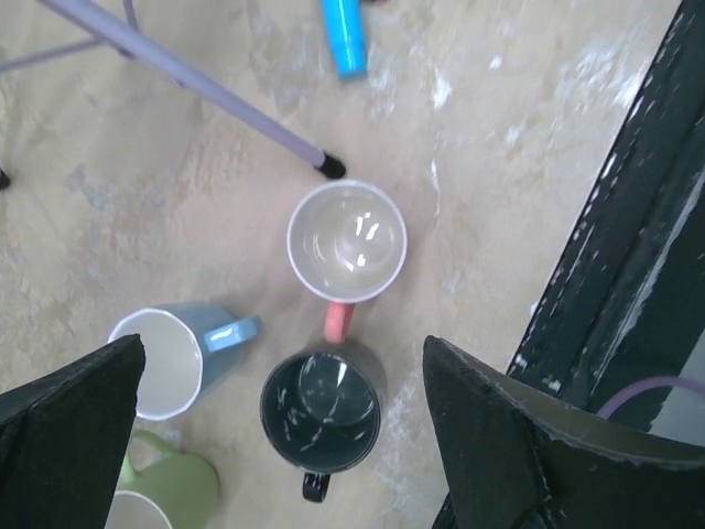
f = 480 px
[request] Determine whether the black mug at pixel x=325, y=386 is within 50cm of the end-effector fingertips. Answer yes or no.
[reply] Yes
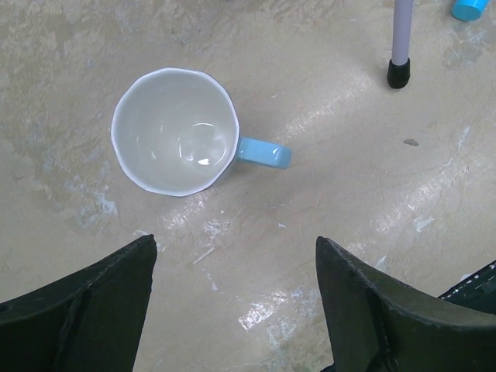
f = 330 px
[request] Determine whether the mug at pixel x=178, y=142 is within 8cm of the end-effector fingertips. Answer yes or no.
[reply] No
